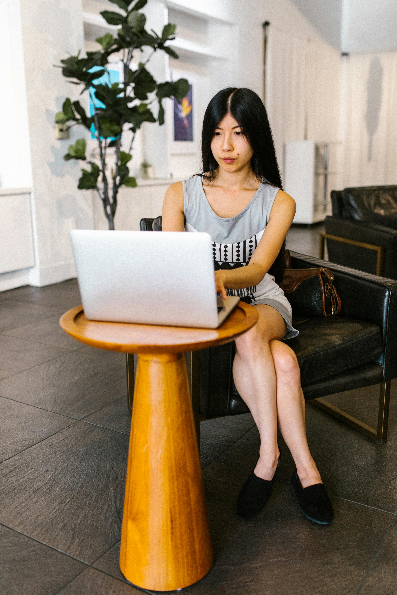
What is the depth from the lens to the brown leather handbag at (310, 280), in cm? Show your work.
Opposite edges: (286, 249), (338, 313)
Real size parallel to the image plane ≈ 31.1 cm
Apparent size = √((338 − 286)² + (313 − 249)²) = 82 px
Focal length ≈ 520 px
Depth = focal length × real size ÷ apparent size = 520 × 31.1 ÷ 82 = 197.2 cm
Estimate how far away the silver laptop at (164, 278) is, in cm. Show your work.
Opposite edges: (80, 295), (239, 298)
Real size parallel to the image plane ≈ 32.1 cm
Apparent size = √((239 − 80)² + (298 − 295)²) = 159 px
Depth = focal length × real size ÷ apparent size = 520 × 32.1 ÷ 159 = 105.0 cm
